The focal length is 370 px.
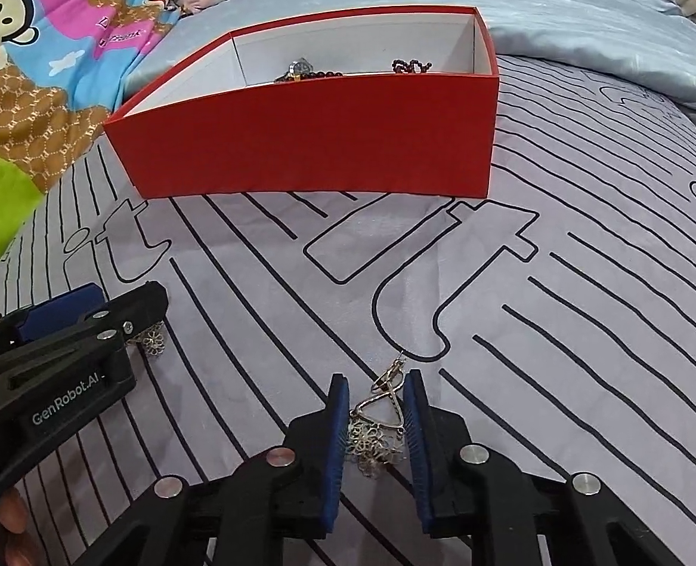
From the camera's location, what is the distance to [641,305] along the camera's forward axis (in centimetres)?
12.1

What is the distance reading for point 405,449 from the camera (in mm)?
112

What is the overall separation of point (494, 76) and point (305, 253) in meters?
0.114

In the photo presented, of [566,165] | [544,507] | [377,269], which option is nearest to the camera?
[544,507]

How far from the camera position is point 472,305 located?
13.9cm

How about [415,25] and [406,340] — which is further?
[415,25]

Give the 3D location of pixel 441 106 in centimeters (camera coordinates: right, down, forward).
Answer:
(3.7, -7.4, 13.8)

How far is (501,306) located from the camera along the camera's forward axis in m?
0.136

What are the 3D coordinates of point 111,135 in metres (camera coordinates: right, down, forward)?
(-0.150, -0.093, 0.185)

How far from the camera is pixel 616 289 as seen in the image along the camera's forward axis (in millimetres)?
129

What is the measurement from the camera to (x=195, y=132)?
6.88 inches

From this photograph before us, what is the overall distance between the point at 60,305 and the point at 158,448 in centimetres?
9.3

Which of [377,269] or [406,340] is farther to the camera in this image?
[377,269]

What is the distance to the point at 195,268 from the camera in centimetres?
17.8

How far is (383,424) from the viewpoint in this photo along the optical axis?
0.119m

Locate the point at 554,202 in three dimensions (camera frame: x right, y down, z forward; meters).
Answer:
(0.104, -0.042, 0.164)

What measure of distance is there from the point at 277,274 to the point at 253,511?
0.384ft

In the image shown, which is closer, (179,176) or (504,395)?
(504,395)

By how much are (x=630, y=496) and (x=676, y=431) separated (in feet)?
0.106

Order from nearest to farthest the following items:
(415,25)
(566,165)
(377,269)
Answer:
(377,269), (566,165), (415,25)

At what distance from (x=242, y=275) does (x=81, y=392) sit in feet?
0.318

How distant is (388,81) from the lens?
134mm

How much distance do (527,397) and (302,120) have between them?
14.9cm
